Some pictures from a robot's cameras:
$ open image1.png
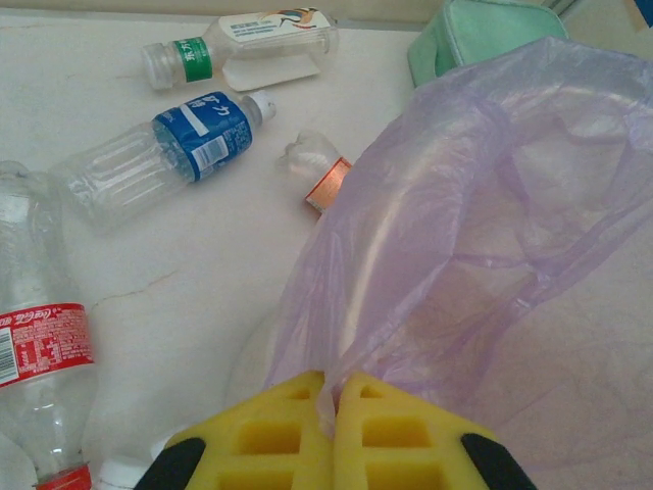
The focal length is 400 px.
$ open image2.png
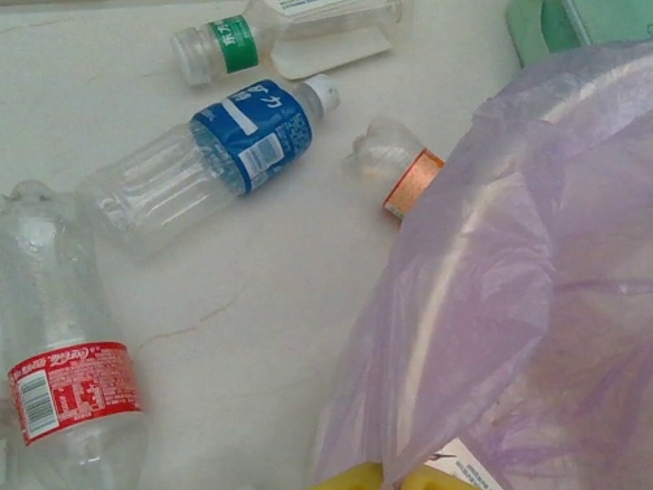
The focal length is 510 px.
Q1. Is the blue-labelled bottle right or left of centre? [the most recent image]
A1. left

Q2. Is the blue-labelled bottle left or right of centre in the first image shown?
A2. left

